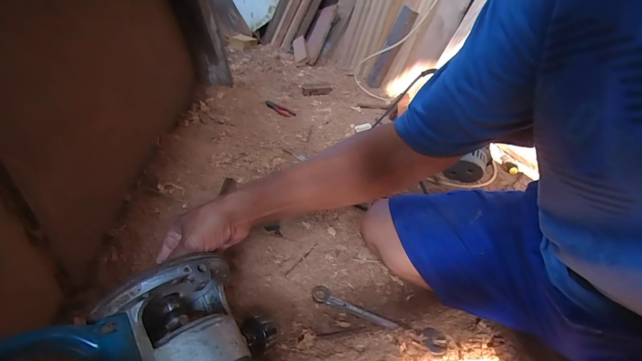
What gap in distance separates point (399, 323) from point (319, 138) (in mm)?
720

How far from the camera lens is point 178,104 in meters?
1.197

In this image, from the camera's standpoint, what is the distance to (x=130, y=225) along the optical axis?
686 millimetres

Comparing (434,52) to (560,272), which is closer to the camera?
(560,272)

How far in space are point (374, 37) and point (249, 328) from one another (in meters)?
1.658

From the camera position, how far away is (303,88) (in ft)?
4.995

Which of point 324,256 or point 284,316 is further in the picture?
point 324,256

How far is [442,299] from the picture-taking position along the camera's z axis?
0.541m

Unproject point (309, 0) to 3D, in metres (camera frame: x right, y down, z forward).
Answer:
(-0.080, -1.297, 2.248)

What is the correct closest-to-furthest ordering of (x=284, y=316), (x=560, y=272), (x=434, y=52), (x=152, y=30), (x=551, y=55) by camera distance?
(x=551, y=55) → (x=560, y=272) → (x=284, y=316) → (x=152, y=30) → (x=434, y=52)

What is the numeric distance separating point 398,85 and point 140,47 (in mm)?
1025

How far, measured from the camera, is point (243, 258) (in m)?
0.655

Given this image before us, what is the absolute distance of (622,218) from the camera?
225 mm

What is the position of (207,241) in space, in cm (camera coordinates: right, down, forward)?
(-13.4, 7.3, 36.8)

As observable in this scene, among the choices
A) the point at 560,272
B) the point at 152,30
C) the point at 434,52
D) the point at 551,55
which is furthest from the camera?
the point at 434,52

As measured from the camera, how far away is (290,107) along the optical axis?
4.532ft

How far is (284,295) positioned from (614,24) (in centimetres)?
57.9

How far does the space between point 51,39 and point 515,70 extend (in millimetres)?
821

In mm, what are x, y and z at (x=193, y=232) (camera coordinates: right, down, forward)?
(-147, 60, 359)

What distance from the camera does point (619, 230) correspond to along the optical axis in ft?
0.770

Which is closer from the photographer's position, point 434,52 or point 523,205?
point 523,205

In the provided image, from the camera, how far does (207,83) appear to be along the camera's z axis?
1331 millimetres

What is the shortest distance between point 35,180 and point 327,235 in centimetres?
52.9
